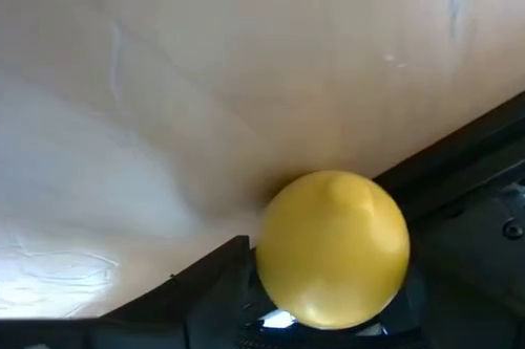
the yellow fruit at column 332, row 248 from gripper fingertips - 2.8 centimetres.
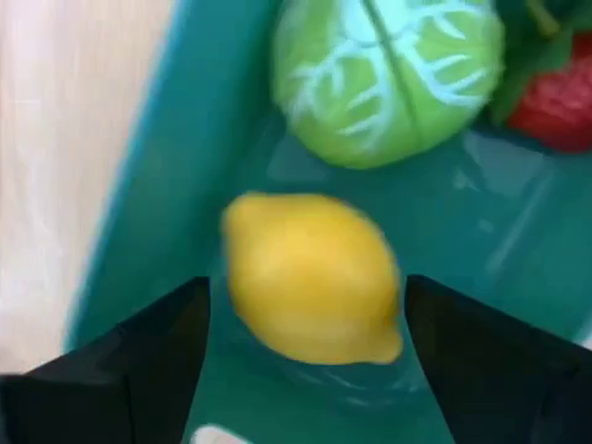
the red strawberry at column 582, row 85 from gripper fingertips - 8.2 centimetres.
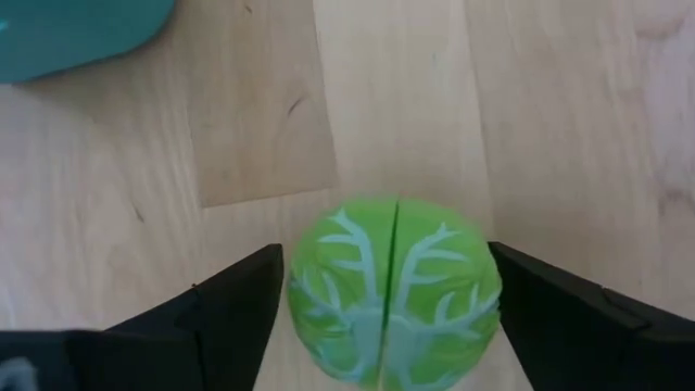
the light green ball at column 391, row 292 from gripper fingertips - 3.4 centimetres.
